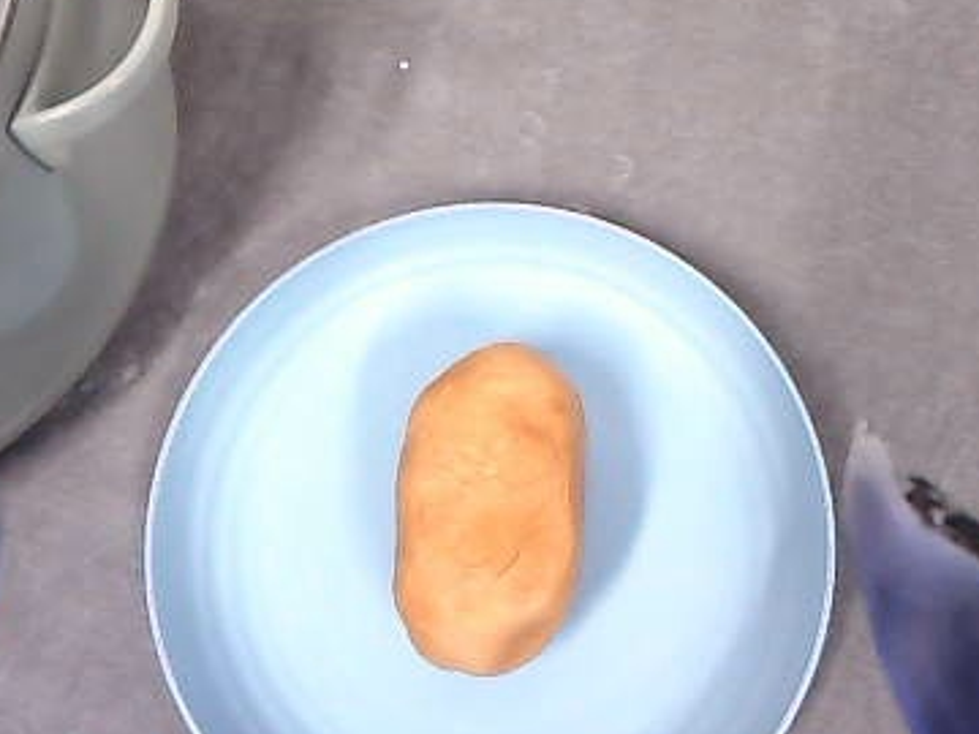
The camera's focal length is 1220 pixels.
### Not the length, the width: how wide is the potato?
I'd say 1.9 inches.

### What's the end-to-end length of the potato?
3.5 inches, roughly.

